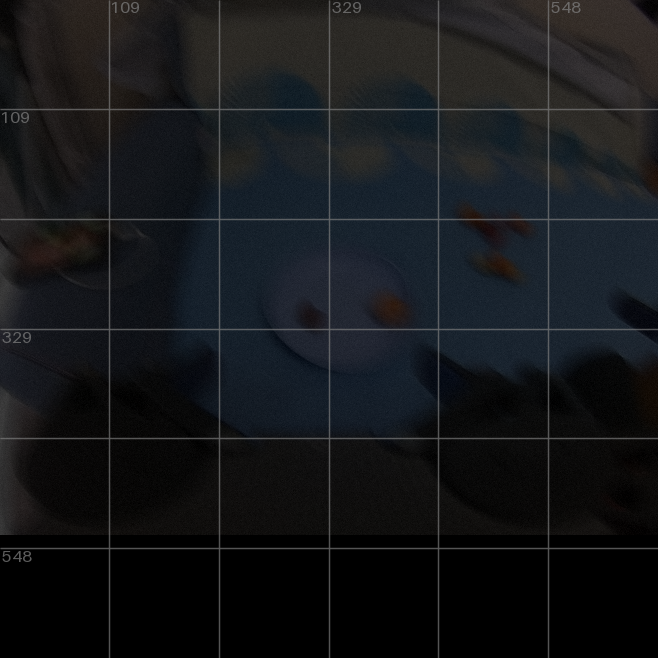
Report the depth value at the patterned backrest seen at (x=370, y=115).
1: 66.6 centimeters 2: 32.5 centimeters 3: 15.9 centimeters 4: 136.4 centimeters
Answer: 1: 66.6 centimeters
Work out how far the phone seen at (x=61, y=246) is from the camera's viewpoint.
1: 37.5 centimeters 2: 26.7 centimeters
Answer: 2: 26.7 centimeters
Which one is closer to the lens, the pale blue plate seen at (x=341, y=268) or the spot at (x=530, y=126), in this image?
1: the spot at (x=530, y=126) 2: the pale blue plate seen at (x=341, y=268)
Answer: 2: the pale blue plate seen at (x=341, y=268)
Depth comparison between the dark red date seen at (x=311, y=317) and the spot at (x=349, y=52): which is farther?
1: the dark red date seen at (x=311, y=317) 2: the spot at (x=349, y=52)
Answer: 2: the spot at (x=349, y=52)
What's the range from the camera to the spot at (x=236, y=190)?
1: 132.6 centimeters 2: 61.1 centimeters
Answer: 2: 61.1 centimeters
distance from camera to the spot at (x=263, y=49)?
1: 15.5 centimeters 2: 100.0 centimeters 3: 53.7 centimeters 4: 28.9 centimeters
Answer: 3: 53.7 centimeters
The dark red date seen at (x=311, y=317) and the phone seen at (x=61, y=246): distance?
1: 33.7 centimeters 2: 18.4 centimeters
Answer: 1: 33.7 centimeters
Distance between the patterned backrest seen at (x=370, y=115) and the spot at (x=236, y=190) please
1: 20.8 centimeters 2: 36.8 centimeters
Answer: 2: 36.8 centimeters
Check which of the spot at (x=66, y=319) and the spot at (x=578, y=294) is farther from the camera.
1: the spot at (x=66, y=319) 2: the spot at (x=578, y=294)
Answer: 2: the spot at (x=578, y=294)
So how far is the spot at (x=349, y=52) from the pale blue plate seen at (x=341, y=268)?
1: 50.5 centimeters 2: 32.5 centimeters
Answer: 1: 50.5 centimeters
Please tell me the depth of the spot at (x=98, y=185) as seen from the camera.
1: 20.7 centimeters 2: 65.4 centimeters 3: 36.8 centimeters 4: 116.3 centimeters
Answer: 3: 36.8 centimeters
